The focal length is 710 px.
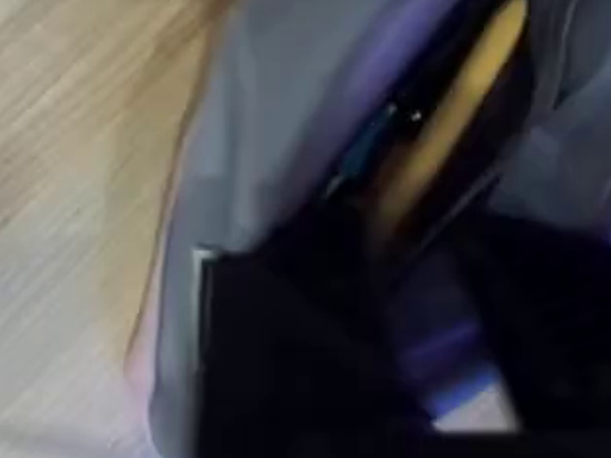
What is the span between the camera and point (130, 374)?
250 millimetres

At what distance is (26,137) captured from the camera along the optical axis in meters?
0.221

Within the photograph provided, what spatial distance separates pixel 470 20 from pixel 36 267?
15.8cm

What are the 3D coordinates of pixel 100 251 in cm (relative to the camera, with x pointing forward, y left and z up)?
(23.7, 6.9, -0.8)

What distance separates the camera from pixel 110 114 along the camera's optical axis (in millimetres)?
227

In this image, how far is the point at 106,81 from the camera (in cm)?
22.3

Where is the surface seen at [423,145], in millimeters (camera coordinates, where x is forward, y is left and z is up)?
(212, -34, 25)

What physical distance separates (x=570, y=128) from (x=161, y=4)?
0.424 feet

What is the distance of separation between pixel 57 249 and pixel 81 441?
7.2 cm

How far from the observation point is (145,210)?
0.781ft

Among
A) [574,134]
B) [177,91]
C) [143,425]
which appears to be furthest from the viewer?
[143,425]

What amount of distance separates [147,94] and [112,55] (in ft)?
0.055

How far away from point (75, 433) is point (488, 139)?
0.172 m

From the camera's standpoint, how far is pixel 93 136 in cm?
22.7

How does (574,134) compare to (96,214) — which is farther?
(96,214)

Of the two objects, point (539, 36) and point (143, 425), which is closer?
point (539, 36)

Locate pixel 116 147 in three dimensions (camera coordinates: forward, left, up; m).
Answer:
(0.230, 0.062, 0.027)

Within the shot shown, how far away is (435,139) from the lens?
21.3 cm

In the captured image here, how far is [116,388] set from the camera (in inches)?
9.92

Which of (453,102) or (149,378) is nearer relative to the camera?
(453,102)

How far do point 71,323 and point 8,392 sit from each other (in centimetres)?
3.2

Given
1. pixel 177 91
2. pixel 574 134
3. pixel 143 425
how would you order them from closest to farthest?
pixel 574 134 < pixel 177 91 < pixel 143 425

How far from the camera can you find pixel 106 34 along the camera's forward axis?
0.721 feet
